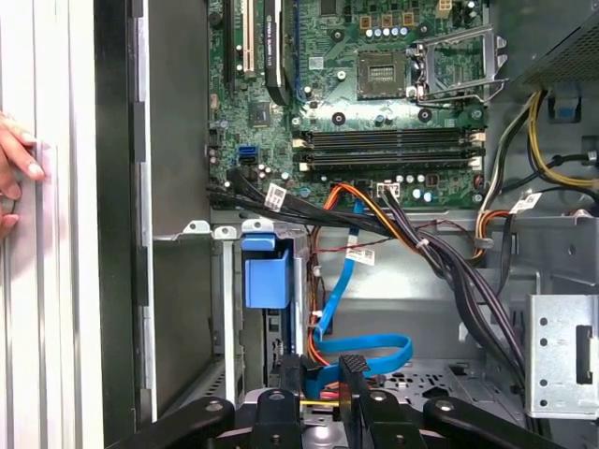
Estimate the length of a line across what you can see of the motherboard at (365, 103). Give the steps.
Physical span ≈ 24.6 cm
Endpoints: (209, 101), (484, 105)
Span in pixels = √((484 - 209)² + (105 - 101)²) = 275 px
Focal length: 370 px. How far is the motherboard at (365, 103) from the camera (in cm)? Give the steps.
Distance = focal length × physical span / span in pixels = 370 × 24.6 / 275 = 33.1 cm
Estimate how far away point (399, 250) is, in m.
0.349
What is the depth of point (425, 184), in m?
0.325
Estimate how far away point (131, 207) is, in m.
0.193
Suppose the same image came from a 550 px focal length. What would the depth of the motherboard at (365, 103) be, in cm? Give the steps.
Distance = focal length × physical span / span in pixels = 550 × 24.6 / 275 = 49.2 cm
